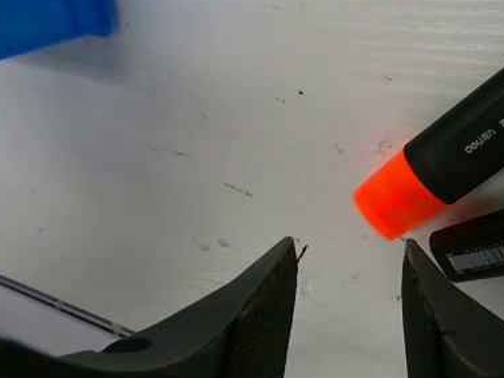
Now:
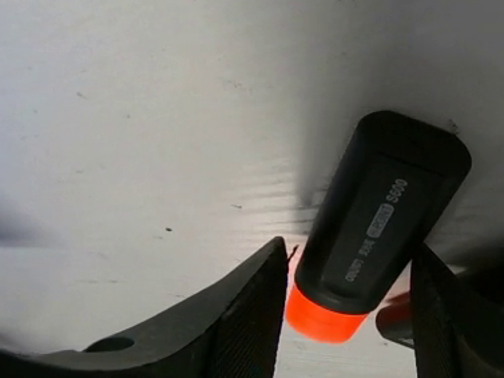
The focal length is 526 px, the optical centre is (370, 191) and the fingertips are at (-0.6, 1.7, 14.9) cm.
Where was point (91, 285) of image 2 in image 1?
[168, 151]
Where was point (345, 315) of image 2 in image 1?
[430, 196]
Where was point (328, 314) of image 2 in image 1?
[417, 189]
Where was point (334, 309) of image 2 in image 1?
[427, 184]
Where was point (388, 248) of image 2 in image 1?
out of view
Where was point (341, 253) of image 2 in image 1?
[479, 121]
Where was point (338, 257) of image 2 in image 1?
[473, 125]
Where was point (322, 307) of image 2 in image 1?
[418, 179]
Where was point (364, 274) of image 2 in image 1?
[483, 150]
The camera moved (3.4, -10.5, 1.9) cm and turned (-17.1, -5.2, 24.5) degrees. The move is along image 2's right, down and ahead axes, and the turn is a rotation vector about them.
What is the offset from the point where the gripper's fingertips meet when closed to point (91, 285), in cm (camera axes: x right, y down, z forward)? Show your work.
Same point in image 1: (168, 151)
Lens distortion: small
With the camera's turn undone = (168, 151) rotated by (17.1, 5.2, -24.5) degrees = (181, 75)
Shift in y = 75 - 285 = -210 px
Pixels from centre = 75 - 191 = -116 px
Depth = (focal length * move down - pixels from centre * move ahead) / shift = (526 * (-10.5) - (-116) * 1.9) / (-210) = (-5523 - (-220.4)) / (-210) = -5302.6 / (-210) = 25.3 cm
Right of the camera ~ -13.6 cm
Down from the camera ~ 4.6 cm
From the fingertips = (right, down, depth) - fingertips = (-13.6, 4.6, 25.3) - (-0.6, 1.7, 14.9) = (-13.0, 2.9, 10.4) cm
Would closing now pinch that exact spot? no
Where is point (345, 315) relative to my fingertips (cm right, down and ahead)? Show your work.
Same point in image 1: (430, 196)
Lens distortion: small
With the camera's turn undone = (430, 196) rotated by (17.1, 5.2, -24.5) degrees = (444, 0)
Shift in y = 0 - 315 = -315 px
Pixels from centre = 0 - 191 = -191 px
Depth = (focal length * move down - pixels from centre * move ahead) / shift = (526 * (-10.5) - (-191) * 1.9) / (-315) = (-5523 - (-362.9)) / (-315) = -5160.1 / (-315) = 16.4 cm
Right of the camera = (x - centre x) * depth / focal length = (345 - 370) * 16.4 / 526 = -0.8 cm
Down from the camera = (y - centre y) * depth / focal length = (315 - 191) * 16.4 / 526 = 3.9 cm
From the fingertips = (right, down, depth) - fingertips = (-0.8, 3.9, 16.4) - (-0.6, 1.7, 14.9) = (-0.2, 2.2, 1.5) cm
Would closing now pinch that exact spot? no
